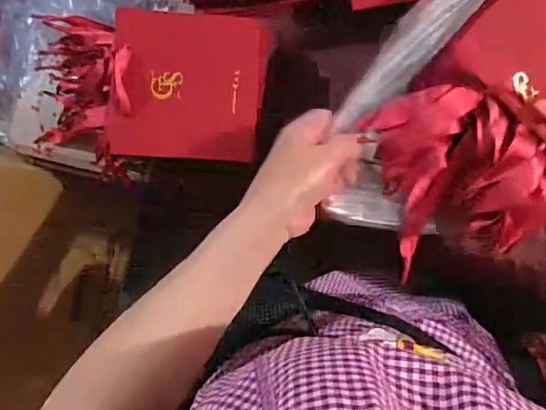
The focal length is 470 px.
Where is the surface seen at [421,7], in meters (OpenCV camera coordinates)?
(0.125, -0.167, 0.387)

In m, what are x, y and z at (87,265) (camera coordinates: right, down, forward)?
(-0.274, 0.088, 0.700)

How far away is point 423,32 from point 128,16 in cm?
27.3

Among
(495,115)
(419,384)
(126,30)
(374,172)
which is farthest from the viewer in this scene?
(126,30)

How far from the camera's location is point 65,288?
68.2 centimetres

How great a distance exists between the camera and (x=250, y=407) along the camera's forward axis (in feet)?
0.80

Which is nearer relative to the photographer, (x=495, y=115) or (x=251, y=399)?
(x=251, y=399)

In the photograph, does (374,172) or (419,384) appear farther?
(374,172)

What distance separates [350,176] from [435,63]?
11.6cm

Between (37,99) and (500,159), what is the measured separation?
1.632 ft

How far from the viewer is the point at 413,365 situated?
0.835 feet

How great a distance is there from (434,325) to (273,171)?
7.79 inches

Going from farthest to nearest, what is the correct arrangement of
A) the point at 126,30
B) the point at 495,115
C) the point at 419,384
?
the point at 126,30 > the point at 495,115 > the point at 419,384

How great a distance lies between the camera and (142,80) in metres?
0.45

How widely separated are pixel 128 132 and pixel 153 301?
199 mm

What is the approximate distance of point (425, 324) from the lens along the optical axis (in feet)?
1.35

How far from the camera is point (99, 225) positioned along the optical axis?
0.72 m

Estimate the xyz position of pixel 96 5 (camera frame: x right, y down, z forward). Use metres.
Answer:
(-0.195, -0.222, 0.509)

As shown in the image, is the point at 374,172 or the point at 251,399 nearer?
the point at 251,399

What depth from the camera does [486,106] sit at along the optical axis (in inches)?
13.70

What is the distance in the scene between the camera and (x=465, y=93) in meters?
0.35

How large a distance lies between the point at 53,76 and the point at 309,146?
35.4cm

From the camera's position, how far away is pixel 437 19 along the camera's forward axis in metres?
0.38
